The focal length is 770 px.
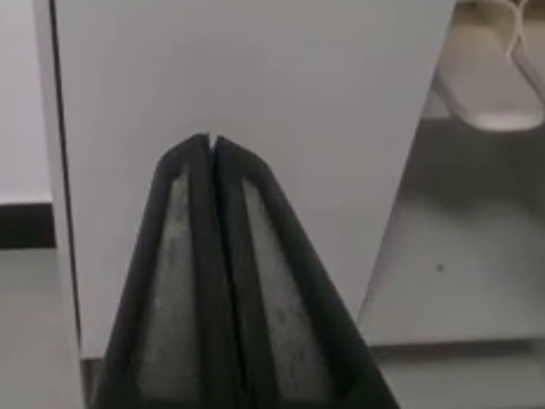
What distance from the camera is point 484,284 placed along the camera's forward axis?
2.822 ft

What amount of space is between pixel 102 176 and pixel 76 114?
6.1 centimetres

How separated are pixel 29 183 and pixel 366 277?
1.479ft

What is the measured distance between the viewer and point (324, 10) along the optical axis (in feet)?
1.65

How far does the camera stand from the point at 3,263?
96.9cm

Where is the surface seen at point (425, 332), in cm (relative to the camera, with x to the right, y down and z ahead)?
(14.7, 12.6, 80.4)

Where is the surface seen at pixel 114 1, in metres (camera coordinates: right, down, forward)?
(-0.097, -0.124, 0.462)

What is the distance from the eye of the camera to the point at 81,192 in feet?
1.85

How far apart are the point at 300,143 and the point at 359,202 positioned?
0.283 ft

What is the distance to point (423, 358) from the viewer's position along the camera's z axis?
94.0 centimetres

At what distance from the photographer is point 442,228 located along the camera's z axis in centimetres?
90.5

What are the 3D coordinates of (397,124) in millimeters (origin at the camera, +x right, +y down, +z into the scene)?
(87, -59, 587)

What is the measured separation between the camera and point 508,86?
694mm

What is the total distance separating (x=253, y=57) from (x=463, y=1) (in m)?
0.29

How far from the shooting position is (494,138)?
1.02 metres

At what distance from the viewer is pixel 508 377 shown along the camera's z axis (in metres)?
0.95
